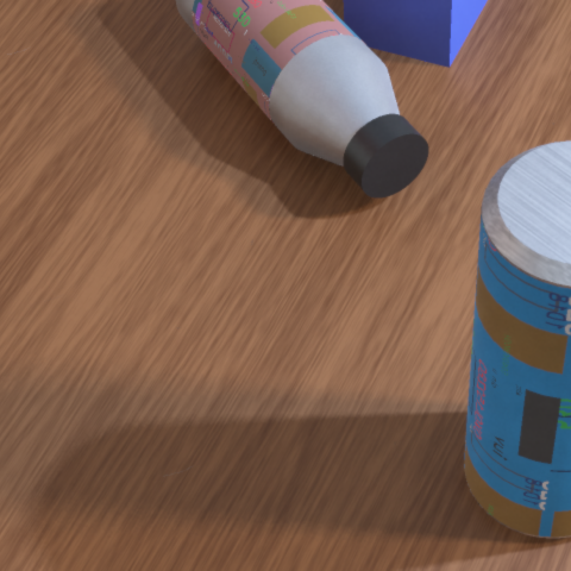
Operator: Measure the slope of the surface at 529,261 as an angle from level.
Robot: about 45 deg
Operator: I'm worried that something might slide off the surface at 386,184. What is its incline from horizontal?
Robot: about 90 deg
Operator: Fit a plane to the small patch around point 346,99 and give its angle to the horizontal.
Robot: about 27 deg
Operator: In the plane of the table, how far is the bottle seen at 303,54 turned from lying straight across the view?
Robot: about 59 deg
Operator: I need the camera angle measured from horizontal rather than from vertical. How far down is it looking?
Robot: about 50 deg
